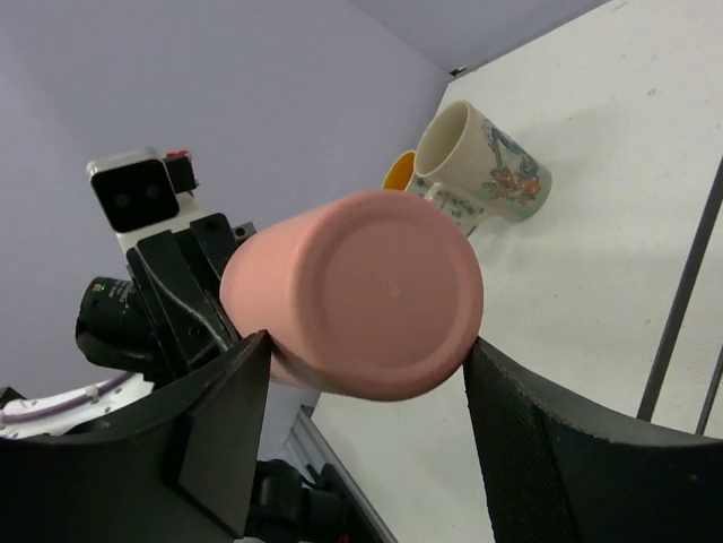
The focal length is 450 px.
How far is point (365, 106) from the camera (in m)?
0.842
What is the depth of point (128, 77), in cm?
68.6
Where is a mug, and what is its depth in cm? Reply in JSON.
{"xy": [468, 158], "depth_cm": 45.1}
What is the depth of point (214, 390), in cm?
9.2
